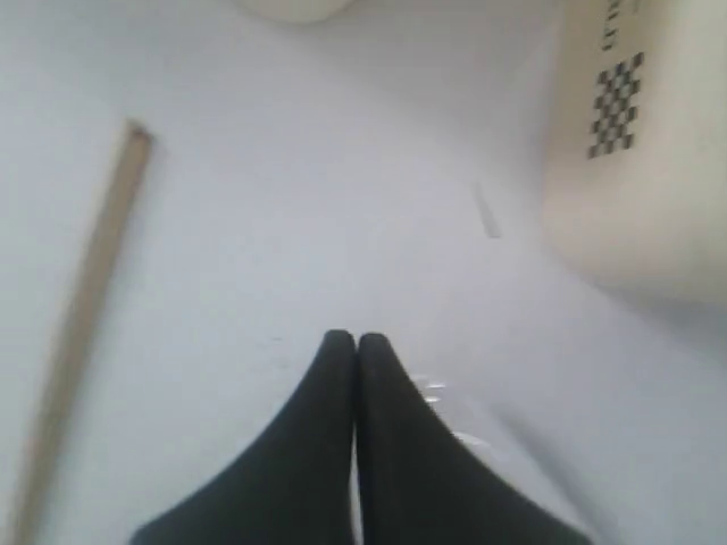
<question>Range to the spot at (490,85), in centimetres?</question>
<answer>Roughly 34.7 centimetres from the viewpoint.</answer>
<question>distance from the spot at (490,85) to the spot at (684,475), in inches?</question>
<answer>approx 10.3 inches</answer>
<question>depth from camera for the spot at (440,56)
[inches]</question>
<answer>Somewhere near 13.5 inches.</answer>
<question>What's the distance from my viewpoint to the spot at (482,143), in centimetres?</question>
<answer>The depth is 34.2 centimetres.</answer>
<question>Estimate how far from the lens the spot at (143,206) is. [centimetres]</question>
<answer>It's 30.3 centimetres away.</answer>
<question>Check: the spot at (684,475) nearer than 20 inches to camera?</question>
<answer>Yep.</answer>
